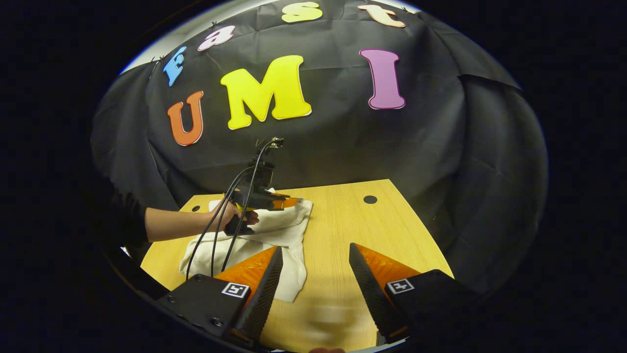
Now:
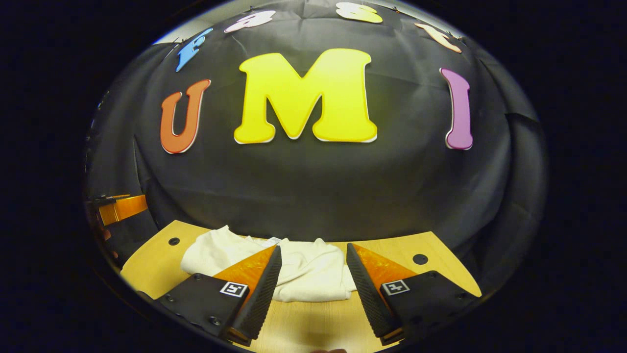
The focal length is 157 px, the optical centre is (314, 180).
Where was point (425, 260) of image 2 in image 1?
[374, 200]
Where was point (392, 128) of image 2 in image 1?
[323, 103]
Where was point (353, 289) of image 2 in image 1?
[310, 212]
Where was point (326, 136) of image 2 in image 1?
[280, 116]
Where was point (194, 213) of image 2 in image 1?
[208, 185]
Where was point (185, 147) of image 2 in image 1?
[196, 138]
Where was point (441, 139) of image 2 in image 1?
[365, 104]
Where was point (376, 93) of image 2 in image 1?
[308, 83]
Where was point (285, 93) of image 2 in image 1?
[252, 95]
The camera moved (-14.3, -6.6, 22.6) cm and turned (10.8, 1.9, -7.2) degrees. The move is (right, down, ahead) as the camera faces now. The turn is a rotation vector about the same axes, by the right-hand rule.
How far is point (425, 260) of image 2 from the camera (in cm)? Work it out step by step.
Same point in image 1: (374, 200)
Lens distortion: too large to triangulate
Depth by eye ≈ 33.0 cm
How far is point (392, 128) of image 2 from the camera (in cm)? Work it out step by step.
Same point in image 1: (323, 103)
Lens distortion: too large to triangulate
Depth by eye ≈ 32.6 cm
